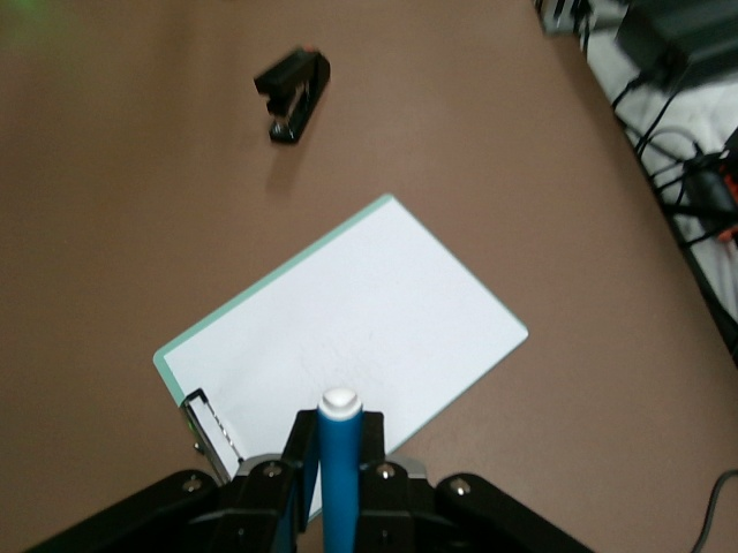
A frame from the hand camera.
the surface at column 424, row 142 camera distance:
54.9 cm
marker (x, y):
column 339, row 461
